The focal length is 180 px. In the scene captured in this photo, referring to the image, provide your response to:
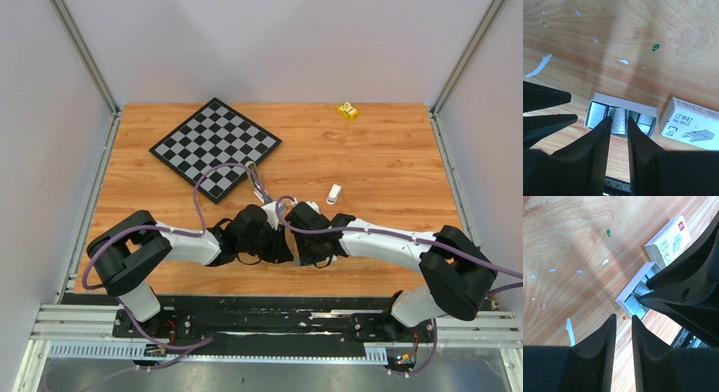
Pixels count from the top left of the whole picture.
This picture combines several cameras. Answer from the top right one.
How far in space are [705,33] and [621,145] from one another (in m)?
0.12

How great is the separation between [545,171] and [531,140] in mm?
79

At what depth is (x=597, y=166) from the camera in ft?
0.28

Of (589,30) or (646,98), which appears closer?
(589,30)

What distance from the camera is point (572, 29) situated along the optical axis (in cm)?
12.7

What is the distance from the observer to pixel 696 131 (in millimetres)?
135

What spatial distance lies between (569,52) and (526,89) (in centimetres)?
4.7

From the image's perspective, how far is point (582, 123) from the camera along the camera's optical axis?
0.558 ft

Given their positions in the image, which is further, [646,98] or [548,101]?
[646,98]

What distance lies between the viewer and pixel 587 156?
6.8cm

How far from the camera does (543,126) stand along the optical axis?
10.3cm

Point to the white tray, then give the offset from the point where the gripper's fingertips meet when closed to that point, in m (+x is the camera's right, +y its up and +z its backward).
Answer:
(623, 101), offset (0.004, 0.016, 0.001)

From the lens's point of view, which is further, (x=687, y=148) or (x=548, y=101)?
(x=687, y=148)

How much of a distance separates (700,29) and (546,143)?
0.18m

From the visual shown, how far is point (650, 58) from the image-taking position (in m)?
0.13

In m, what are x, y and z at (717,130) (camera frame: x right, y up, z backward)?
(0.074, -0.025, -0.132)

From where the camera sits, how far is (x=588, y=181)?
0.215 ft

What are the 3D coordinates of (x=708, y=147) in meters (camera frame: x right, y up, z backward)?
(0.072, -0.041, -0.142)
